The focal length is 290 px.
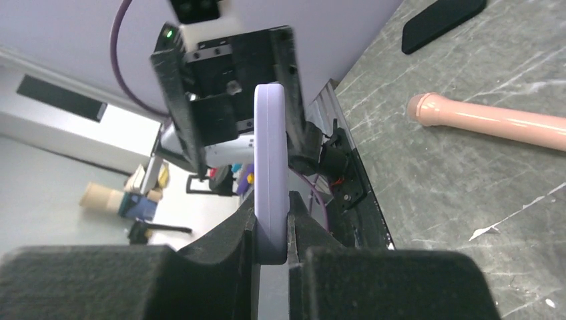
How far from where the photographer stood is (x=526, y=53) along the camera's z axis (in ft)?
1.177

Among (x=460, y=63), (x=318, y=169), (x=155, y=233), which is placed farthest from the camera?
(x=155, y=233)

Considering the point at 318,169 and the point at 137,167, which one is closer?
the point at 318,169

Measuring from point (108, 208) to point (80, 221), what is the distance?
250 millimetres

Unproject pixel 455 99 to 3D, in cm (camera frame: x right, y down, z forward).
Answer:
(24.8, -8.8, 42.6)

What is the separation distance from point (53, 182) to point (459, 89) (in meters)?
3.403

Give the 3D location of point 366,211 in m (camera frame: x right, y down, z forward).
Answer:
(0.137, 0.092, 0.510)

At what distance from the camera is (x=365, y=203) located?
0.517 m

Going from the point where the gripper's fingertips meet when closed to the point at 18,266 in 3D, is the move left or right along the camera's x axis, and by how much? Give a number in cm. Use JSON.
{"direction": "left", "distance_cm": 2.5}

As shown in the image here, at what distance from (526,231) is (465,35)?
1.016 feet

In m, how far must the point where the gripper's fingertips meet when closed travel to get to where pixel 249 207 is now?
0.037

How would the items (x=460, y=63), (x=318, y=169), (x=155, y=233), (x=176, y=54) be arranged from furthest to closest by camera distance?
(x=155, y=233) → (x=318, y=169) → (x=460, y=63) → (x=176, y=54)

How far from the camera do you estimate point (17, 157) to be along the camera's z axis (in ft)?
8.938

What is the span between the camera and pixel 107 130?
120.85 inches

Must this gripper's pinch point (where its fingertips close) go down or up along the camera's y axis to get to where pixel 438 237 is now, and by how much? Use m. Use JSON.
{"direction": "down", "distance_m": 0.084}

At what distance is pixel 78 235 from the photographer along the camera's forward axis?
2.504 metres

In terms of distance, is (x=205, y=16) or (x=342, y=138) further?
(x=342, y=138)

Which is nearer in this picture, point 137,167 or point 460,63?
point 460,63

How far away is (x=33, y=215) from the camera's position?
2454 millimetres

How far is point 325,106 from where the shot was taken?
2.524ft

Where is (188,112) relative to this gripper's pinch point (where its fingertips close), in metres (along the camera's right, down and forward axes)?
(-0.081, -0.059, 0.102)

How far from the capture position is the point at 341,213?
56.1 cm

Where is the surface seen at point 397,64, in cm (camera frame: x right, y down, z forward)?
(21.6, -18.7, 57.1)

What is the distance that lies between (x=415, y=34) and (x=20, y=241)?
10.099 ft

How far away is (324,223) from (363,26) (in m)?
0.478

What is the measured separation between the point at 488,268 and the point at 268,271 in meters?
0.532

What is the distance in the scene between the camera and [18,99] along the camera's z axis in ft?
9.145
